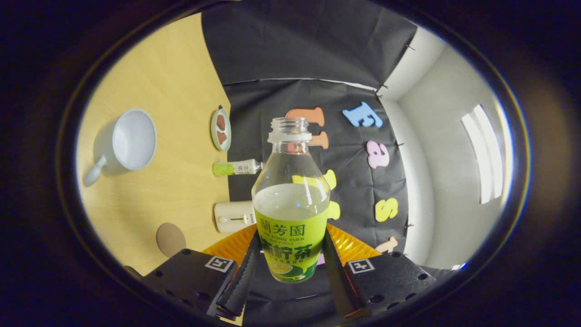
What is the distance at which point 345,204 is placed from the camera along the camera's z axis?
0.847 meters

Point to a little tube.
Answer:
(236, 168)

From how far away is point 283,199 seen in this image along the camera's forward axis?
0.314ft

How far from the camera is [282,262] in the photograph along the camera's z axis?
0.106 m

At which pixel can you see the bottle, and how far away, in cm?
(291, 204), 9.4 cm

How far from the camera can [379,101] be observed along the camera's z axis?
108.5 cm

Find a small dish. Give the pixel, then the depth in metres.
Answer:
(221, 129), 0.654 metres

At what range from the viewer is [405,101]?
1.099 metres

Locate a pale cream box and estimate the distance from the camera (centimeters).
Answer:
[233, 217], 45.6 centimeters

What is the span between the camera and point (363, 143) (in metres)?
0.956

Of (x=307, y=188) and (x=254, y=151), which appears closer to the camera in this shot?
(x=307, y=188)

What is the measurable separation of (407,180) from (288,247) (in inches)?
53.32

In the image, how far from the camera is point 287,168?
0.336 ft

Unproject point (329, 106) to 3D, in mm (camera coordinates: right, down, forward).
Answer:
(259, -507, 972)

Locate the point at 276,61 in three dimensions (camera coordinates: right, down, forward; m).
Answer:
(-0.123, -0.804, 0.714)

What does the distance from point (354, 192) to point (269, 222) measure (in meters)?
0.884

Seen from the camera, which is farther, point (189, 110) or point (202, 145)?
point (202, 145)

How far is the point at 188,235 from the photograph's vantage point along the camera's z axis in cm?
29.7

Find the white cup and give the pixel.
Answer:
[131,141]

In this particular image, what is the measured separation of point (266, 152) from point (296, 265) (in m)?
0.746

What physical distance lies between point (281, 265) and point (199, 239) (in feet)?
1.414

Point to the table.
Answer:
(172, 81)

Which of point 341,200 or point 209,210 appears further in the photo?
point 341,200
